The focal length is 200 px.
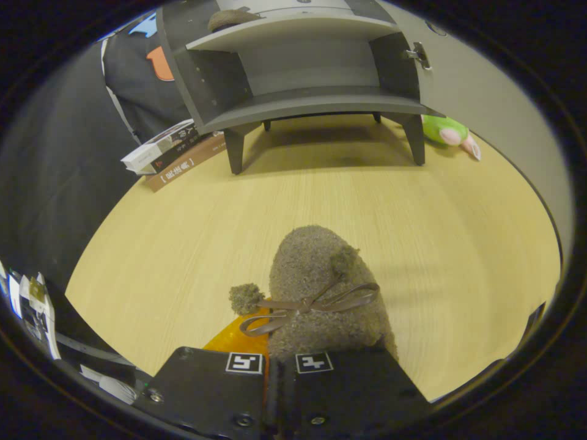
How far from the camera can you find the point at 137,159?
5.22 inches

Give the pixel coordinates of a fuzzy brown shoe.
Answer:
(318, 286)

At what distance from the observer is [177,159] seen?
0.169 meters

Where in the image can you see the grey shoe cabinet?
(303, 98)

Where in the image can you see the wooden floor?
[431,244]

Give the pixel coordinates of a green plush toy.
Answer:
[450,132]

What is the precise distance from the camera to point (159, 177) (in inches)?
6.34

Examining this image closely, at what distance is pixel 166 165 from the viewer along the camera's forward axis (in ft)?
0.532
